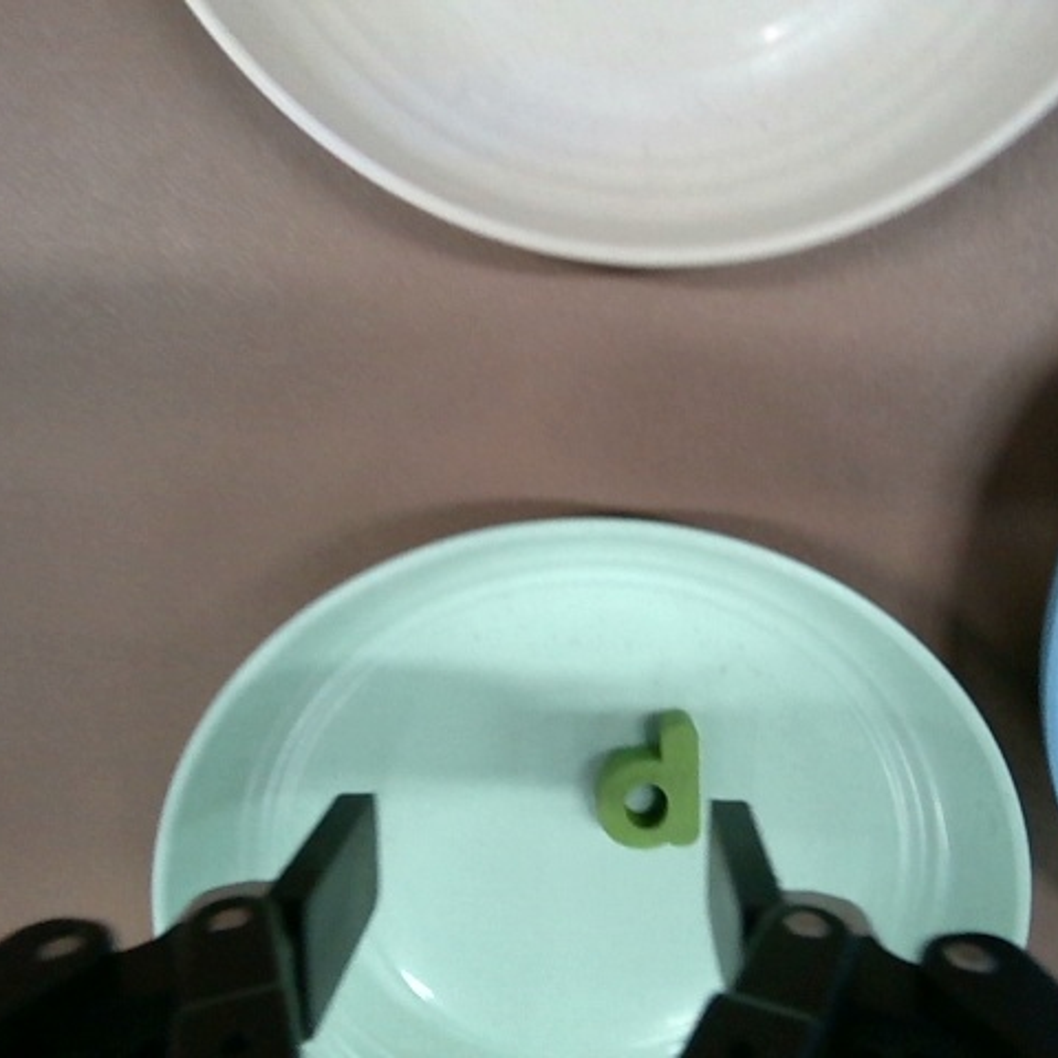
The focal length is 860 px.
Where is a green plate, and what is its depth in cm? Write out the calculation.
Position in the image: (463, 684)
Endpoints: (173, 787), (1012, 787)
Size in pixels = 1012 − 173 = 839 px
True size ≈ 17.7 cm
Distance = focal length × true size / size in pixels = 860 × 17.7 / 839 = 18.1 cm
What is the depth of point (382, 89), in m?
0.16
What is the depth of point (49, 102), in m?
0.17
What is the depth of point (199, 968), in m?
0.10
